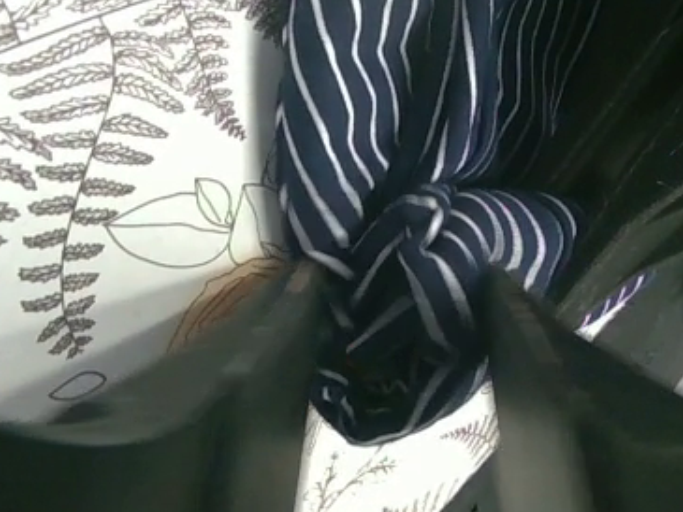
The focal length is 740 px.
Tell me how far it is between the spot at (489,141) and the spot at (322,316). Report lengths in metres.
0.054 meters
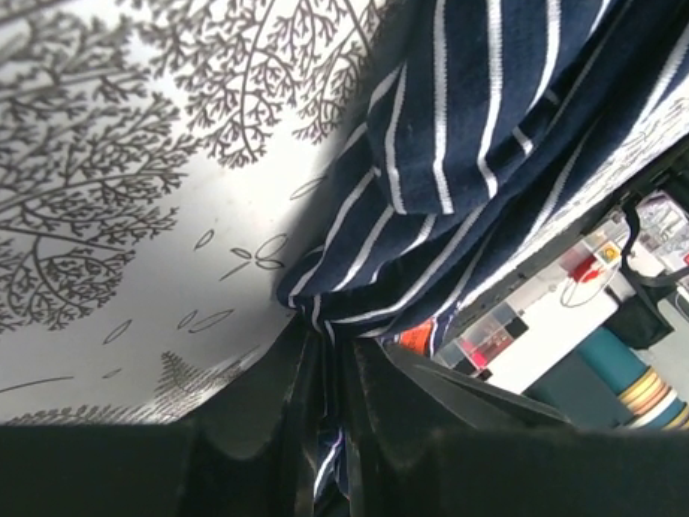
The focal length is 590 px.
Tell me how far it is between the spot at (417,202) and the spot at (588,129). Report lengths in metres.
0.031 meters
